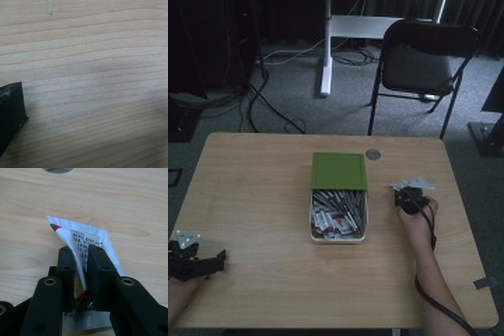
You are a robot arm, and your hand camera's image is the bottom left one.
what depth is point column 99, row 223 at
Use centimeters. 16.2
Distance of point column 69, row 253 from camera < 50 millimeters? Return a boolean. false
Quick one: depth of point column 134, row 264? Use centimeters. 14.0
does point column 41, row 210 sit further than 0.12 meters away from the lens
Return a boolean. true
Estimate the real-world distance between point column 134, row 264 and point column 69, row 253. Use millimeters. 71
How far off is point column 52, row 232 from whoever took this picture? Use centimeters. 14.7
